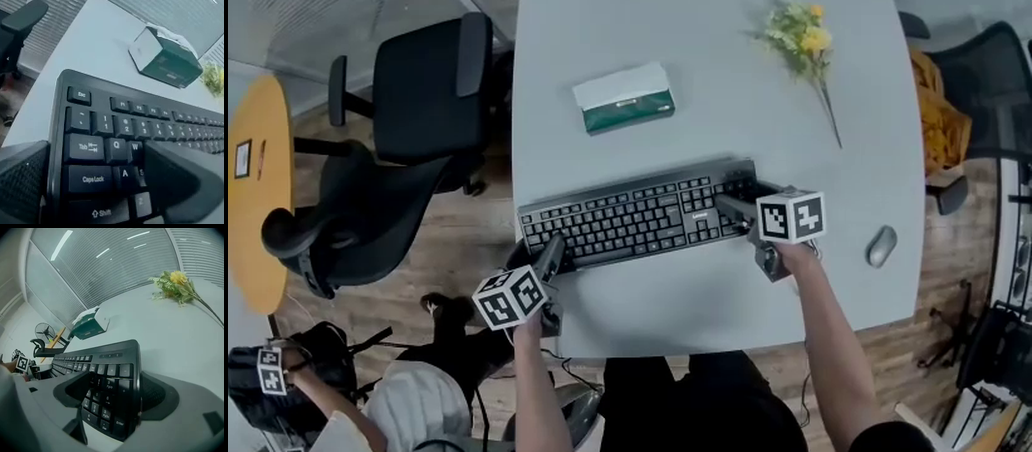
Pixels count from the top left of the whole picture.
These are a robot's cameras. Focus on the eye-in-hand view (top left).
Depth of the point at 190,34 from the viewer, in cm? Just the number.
72.2
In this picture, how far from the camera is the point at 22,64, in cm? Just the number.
89.9
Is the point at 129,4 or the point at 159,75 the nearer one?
point at 159,75
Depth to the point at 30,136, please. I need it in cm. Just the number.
12.1
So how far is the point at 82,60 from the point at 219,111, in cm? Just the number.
49.1
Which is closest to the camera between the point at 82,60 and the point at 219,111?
point at 82,60
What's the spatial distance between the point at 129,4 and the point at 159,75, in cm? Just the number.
54.5
